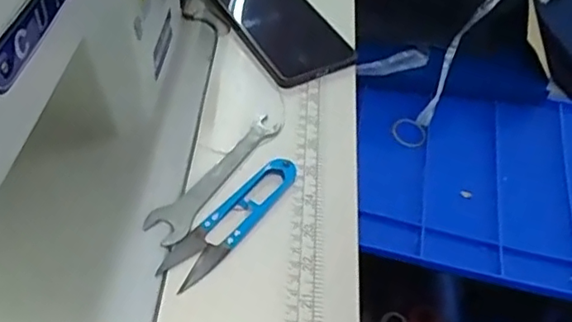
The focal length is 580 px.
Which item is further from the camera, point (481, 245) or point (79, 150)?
point (481, 245)

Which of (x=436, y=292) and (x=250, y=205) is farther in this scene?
(x=436, y=292)

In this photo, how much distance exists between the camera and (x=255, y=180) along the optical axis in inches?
16.02

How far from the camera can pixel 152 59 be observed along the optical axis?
428 mm

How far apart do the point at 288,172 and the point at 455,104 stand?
0.537 meters

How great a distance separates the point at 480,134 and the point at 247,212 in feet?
2.005

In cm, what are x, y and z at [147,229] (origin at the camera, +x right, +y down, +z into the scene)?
(-9.0, 4.5, 37.9)

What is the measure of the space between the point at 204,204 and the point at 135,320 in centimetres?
8.8

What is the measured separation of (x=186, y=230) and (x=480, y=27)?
63.6 centimetres

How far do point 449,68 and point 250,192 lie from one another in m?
0.556

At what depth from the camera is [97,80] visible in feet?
1.236

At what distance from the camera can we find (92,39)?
351mm

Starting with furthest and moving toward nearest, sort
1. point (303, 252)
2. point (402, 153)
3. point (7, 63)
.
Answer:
point (402, 153), point (303, 252), point (7, 63)

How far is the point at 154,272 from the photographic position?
359 millimetres

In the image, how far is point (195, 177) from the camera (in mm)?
408

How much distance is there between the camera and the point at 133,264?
0.362 meters

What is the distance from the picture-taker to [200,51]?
501 mm

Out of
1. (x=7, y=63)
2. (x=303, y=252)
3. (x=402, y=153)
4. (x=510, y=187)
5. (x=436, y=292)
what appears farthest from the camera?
(x=436, y=292)

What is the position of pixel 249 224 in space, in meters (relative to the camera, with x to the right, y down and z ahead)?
(-0.025, 0.042, 0.388)

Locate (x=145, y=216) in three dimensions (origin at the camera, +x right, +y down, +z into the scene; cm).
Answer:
(-9.3, 3.7, 38.5)

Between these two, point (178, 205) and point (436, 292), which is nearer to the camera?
point (178, 205)

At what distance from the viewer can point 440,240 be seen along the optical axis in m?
0.712

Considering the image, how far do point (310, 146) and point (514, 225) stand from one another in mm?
677
